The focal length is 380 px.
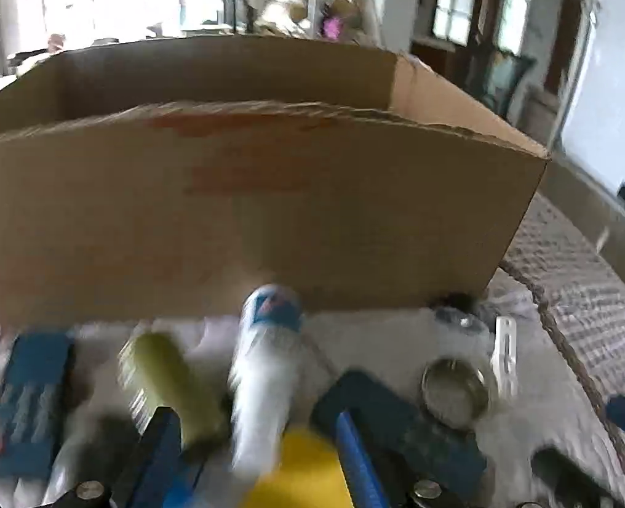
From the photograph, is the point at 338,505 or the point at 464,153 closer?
the point at 338,505

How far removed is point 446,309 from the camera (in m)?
0.24

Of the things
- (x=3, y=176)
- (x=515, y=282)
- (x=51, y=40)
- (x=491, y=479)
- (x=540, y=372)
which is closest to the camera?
(x=3, y=176)

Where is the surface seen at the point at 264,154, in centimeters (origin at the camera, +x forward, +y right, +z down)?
(15.2, -1.9, -4.1)

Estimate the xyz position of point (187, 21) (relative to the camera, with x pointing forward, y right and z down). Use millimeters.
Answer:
(3726, -1315, -2832)

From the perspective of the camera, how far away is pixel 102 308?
7.33 inches

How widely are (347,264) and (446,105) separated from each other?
0.574 feet

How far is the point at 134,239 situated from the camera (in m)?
0.16

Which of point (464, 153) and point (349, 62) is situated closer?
point (464, 153)

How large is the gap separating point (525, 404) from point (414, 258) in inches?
4.69

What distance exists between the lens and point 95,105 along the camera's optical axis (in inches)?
11.34

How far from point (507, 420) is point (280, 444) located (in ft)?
0.48

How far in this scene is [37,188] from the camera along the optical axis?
0.13m

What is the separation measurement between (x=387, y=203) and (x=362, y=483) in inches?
5.26

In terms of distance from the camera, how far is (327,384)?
0.19 meters

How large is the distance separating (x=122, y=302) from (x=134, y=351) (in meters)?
0.04

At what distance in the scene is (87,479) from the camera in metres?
0.12

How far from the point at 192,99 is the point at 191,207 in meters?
0.21

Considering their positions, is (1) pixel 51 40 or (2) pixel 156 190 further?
(1) pixel 51 40

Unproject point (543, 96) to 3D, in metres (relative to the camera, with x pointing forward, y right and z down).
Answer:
(1.304, 0.997, -0.707)

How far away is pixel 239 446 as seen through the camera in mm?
127

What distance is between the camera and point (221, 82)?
0.32 meters

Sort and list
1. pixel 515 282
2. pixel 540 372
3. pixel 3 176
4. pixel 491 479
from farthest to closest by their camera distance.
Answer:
1. pixel 515 282
2. pixel 540 372
3. pixel 491 479
4. pixel 3 176
